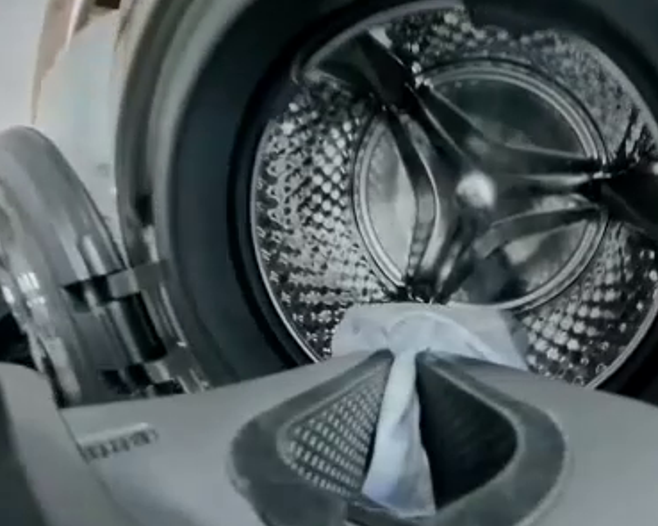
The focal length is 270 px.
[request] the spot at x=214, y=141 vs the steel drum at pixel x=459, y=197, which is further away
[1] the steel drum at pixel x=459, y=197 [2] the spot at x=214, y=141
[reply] [1] the steel drum at pixel x=459, y=197
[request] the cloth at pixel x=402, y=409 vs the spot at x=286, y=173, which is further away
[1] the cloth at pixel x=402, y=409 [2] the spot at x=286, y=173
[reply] [2] the spot at x=286, y=173
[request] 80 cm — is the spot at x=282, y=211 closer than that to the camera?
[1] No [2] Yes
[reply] [2] Yes
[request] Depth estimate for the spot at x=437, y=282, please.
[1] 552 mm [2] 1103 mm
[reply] [1] 552 mm
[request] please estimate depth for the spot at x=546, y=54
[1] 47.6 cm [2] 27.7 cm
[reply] [2] 27.7 cm
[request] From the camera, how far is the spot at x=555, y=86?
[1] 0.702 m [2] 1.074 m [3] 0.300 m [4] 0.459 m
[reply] [3] 0.300 m
